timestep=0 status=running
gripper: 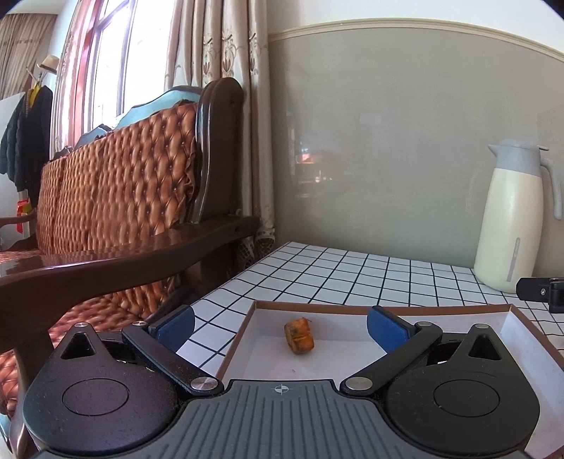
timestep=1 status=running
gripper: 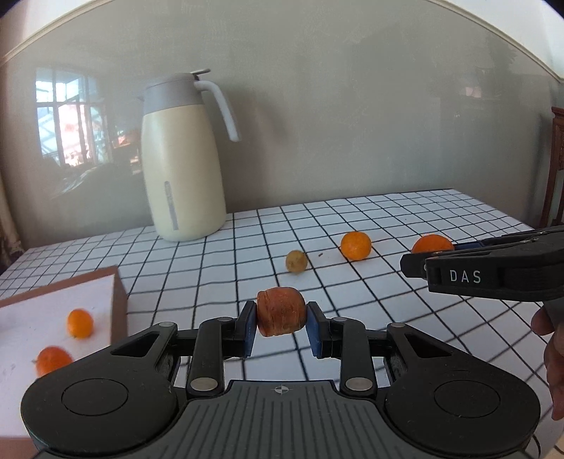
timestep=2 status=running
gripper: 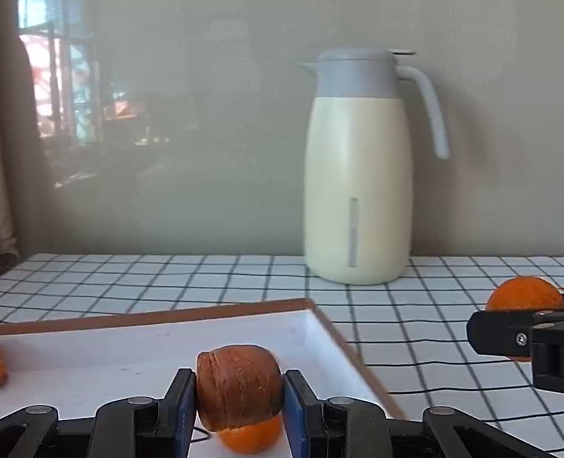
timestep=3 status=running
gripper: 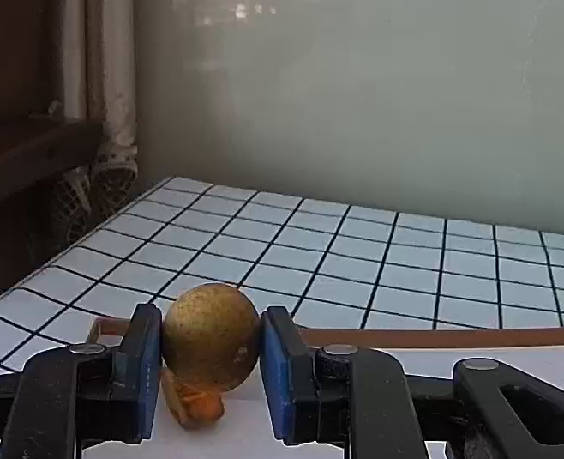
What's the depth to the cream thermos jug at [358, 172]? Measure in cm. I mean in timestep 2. 50.0 centimetres
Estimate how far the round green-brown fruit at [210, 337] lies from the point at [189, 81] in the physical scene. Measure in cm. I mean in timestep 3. 57.1 centimetres
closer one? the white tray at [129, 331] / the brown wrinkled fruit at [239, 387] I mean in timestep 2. the brown wrinkled fruit
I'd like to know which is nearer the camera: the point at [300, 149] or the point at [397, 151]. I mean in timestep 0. the point at [397, 151]
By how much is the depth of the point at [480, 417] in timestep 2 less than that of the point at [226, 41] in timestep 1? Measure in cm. 13.3 centimetres
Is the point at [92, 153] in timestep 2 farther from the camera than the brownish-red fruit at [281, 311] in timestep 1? yes
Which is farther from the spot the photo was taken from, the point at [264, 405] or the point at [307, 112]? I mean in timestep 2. the point at [307, 112]
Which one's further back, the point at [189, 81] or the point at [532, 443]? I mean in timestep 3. the point at [189, 81]
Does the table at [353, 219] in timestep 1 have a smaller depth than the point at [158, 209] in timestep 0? yes
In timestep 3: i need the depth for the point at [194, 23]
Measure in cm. 64.7 centimetres
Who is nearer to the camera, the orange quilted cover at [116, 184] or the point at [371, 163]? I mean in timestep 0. the point at [371, 163]
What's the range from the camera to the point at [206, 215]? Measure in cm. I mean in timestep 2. 67.0 centimetres
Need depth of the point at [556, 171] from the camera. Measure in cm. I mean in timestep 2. 62.0 centimetres
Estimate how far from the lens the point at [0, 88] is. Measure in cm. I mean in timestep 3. 54.3 centimetres
